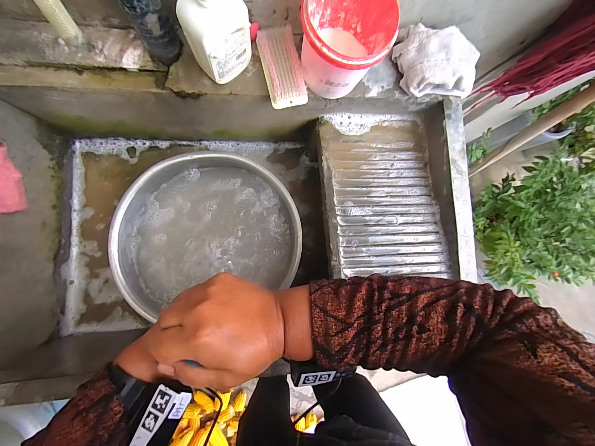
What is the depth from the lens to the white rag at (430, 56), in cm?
45.8
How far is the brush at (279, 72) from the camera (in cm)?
43.1
